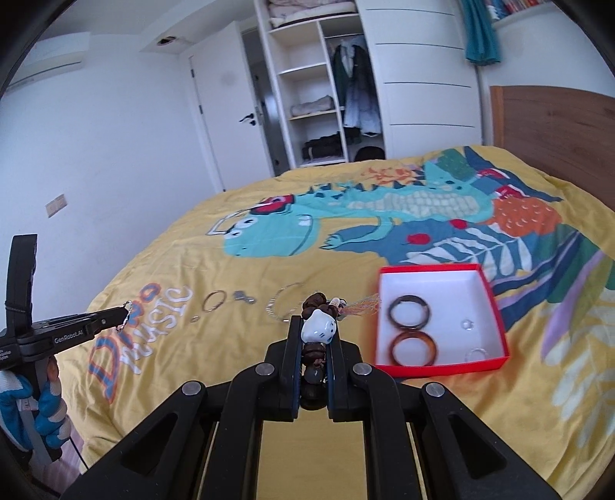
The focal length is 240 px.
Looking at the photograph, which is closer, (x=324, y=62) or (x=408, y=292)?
(x=408, y=292)

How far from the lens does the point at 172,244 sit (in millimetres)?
848

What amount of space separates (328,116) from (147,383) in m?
2.004

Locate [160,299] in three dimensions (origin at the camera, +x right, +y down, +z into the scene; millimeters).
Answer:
(-415, 100, 542)

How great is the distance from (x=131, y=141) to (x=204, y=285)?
5.693 ft

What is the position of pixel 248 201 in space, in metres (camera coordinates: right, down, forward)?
(-0.304, -0.286, 1.062)

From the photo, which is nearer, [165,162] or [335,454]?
[335,454]

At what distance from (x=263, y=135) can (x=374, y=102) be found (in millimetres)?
947

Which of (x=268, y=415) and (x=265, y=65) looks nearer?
(x=268, y=415)

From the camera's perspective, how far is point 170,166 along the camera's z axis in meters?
1.769

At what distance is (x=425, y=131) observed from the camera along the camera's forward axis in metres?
1.262

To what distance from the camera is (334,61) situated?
1199 millimetres

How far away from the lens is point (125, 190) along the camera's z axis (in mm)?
1340

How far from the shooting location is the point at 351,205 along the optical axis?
0.769 meters

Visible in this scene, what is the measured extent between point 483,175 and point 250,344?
0.918 m

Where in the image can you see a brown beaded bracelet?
(317,304)

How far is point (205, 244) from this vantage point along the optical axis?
0.760 m

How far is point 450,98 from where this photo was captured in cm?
107.8
